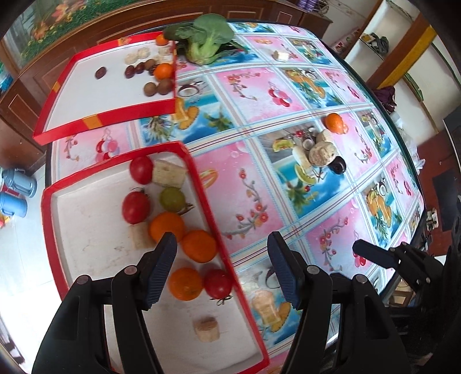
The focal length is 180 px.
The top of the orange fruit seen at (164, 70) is 3.5 centimeters above the table.
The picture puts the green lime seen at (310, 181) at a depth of 23.2 centimeters.
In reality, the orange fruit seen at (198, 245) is 3.5 centimeters wide.
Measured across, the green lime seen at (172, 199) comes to 2.5 centimeters.
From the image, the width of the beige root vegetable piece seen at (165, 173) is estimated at 2.5 centimeters.
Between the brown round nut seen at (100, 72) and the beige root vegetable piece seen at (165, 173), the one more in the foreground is the beige root vegetable piece.
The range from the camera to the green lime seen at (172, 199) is 17.7 centimeters.
